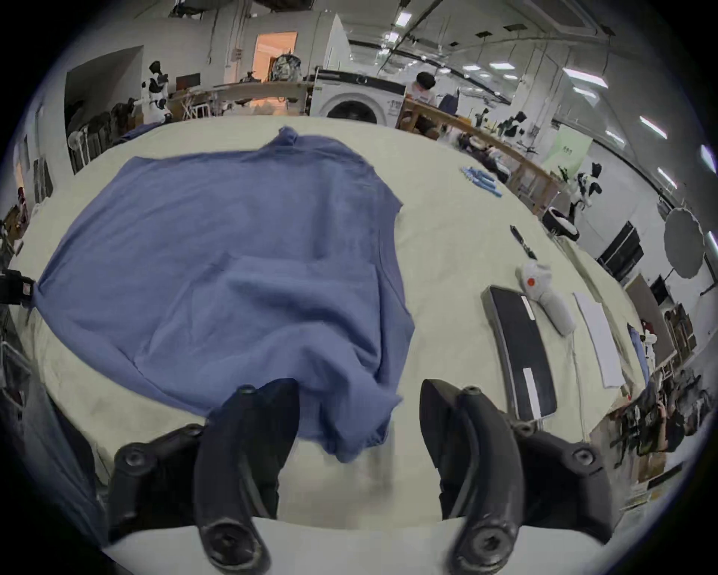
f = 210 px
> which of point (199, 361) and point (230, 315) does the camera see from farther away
Looking at point (199, 361) and point (230, 315), the one further back is point (230, 315).
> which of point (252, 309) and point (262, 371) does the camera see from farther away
Looking at point (252, 309) and point (262, 371), the one further back is point (252, 309).
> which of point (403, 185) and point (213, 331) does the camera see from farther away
Looking at point (403, 185) and point (213, 331), the one further back is point (403, 185).
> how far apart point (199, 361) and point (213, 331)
Point (213, 331) lies at a distance from point (199, 361) of about 2.8 cm.
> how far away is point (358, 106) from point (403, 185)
The distance separating point (403, 185) and point (358, 106) is roughly 124.5 cm.
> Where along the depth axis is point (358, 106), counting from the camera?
The distance from the camera to point (358, 106) is 109.3 cm.
